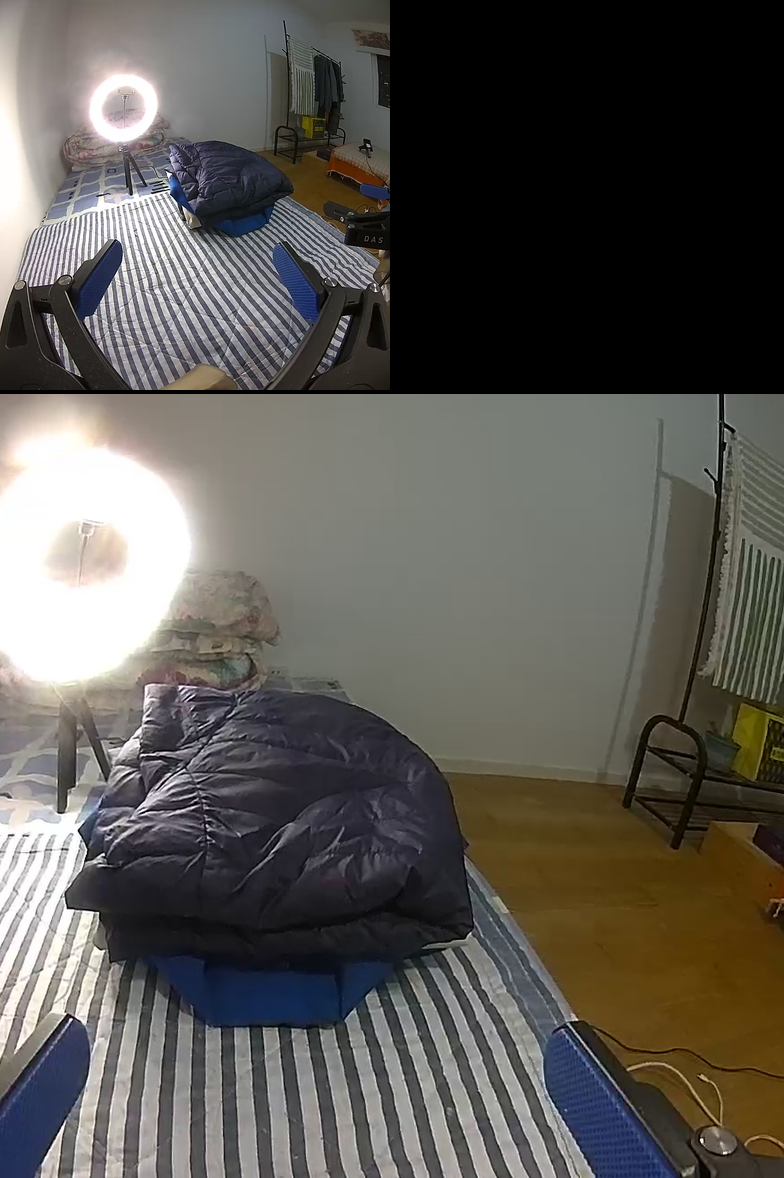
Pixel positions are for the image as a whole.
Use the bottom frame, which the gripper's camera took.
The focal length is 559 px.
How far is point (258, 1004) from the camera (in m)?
0.42
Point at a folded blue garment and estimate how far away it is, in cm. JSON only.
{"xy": [273, 992], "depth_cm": 41.9}
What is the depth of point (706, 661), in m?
1.77
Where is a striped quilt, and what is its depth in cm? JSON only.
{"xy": [219, 1176], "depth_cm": 30.2}
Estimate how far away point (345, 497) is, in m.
1.51
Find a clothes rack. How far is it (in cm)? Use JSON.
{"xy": [720, 518], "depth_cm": 145.1}
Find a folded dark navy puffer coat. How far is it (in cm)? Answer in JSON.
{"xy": [281, 835], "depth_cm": 40.4}
